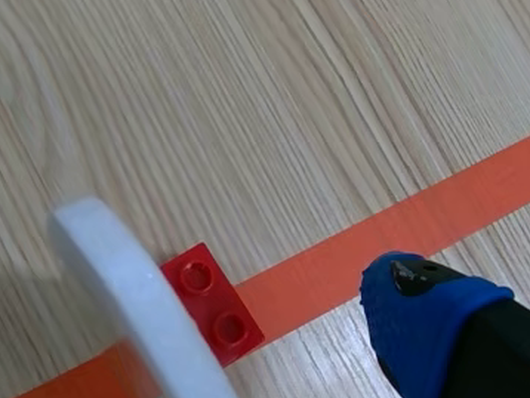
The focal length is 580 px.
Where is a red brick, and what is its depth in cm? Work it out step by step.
Pixel: (213, 302)
Edges: (182, 253), (245, 353)
Apparent size = √((245 − 182)² + (353 − 253)²) = 118 px
Real size ≈ 3.7 cm
Depth = focal length × real size ÷ apparent size = 580 × 3.7 ÷ 118 = 18.2 cm
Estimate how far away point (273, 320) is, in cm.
18.4
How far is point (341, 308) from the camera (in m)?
0.188
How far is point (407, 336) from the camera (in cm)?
10.7
